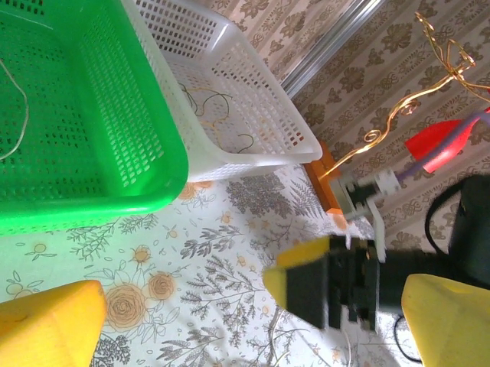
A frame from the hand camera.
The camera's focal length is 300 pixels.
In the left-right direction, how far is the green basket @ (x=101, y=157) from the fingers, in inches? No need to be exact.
7 in to the left or so.

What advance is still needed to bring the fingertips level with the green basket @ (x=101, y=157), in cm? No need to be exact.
25 cm or so.

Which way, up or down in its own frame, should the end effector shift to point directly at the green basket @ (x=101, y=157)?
Move down.

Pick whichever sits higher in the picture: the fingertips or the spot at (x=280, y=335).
In the picture, the fingertips appear higher than the spot at (x=280, y=335).

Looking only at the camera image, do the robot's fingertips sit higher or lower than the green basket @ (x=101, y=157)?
In the camera image, the robot's fingertips appear lower than the green basket @ (x=101, y=157).

